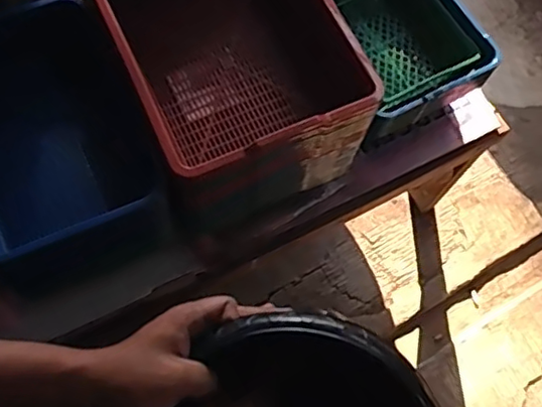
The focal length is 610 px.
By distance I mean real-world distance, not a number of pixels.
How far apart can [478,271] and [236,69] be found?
0.923 m

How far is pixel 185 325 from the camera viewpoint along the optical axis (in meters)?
0.467

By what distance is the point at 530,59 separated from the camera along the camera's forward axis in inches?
68.08

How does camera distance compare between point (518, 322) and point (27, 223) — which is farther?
point (518, 322)

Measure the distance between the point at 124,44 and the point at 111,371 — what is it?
0.552 metres

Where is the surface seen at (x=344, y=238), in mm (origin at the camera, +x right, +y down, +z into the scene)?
(180, 86, 1515)

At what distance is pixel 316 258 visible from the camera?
150.7 centimetres

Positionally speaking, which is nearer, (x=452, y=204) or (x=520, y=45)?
(x=452, y=204)

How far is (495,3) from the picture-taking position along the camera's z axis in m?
1.776

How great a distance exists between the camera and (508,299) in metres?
1.531

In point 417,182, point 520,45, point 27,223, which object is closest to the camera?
point 27,223

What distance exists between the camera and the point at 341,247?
59.54 inches

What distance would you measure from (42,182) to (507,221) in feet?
3.870

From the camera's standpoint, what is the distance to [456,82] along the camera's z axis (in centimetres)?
102.8

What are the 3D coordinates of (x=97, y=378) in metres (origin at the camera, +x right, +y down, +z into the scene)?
(-0.124, 0.125, 0.434)

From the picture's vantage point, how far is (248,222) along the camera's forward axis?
1.001 metres

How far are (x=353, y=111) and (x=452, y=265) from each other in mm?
858

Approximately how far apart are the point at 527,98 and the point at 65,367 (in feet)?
5.098

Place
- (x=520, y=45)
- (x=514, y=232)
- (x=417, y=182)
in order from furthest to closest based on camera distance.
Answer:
1. (x=520, y=45)
2. (x=514, y=232)
3. (x=417, y=182)

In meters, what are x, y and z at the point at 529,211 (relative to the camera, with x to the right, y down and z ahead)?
(0.667, 0.019, 1.589)

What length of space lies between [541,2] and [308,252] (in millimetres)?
1042

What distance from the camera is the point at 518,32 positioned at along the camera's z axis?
1.757 m
